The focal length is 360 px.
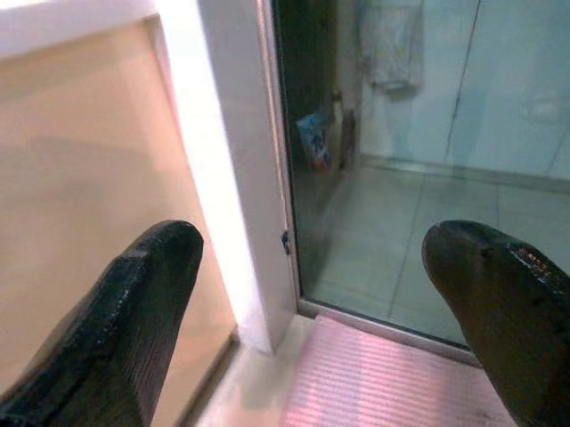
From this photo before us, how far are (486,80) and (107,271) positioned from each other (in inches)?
42.74

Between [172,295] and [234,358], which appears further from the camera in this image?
[234,358]

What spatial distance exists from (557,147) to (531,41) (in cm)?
30.4

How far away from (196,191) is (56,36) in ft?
0.863

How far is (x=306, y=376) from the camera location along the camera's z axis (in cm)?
78.9

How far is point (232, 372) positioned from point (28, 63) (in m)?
0.666

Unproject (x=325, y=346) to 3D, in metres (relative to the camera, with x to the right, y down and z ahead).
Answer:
(0.093, 0.316, 0.833)

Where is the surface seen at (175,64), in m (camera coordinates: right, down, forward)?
(-0.120, -0.158, 0.388)

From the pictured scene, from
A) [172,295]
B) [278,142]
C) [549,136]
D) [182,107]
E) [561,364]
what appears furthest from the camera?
[549,136]

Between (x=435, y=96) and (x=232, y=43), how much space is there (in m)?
0.777

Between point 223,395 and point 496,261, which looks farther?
point 223,395

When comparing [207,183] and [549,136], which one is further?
[549,136]

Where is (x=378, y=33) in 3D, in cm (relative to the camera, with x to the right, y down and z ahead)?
(24.9, -47.7, 96.0)

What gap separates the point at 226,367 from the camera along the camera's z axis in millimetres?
744

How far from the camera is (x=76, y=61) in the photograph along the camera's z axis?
1.126 ft

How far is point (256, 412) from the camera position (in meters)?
0.759

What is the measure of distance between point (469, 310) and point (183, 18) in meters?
0.388

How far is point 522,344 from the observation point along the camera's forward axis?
70 millimetres

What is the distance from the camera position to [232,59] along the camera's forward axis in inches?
16.90

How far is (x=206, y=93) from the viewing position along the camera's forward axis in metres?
0.413

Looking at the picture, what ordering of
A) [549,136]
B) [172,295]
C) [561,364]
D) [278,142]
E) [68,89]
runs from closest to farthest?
1. [561,364]
2. [172,295]
3. [68,89]
4. [278,142]
5. [549,136]

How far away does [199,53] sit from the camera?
15.34 inches

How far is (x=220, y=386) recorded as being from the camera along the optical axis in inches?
29.08
